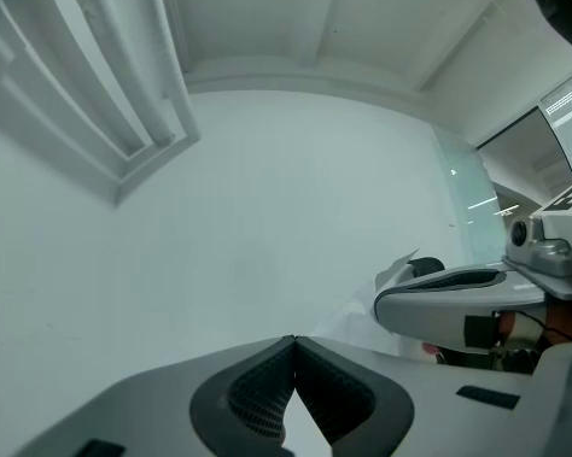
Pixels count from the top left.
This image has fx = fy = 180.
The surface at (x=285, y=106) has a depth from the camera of 1.32 metres.
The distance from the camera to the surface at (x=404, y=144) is 1.38 metres.
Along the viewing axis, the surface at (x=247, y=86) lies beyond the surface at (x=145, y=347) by 0.67 metres.
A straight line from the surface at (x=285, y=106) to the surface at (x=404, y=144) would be 1.06 metres long.
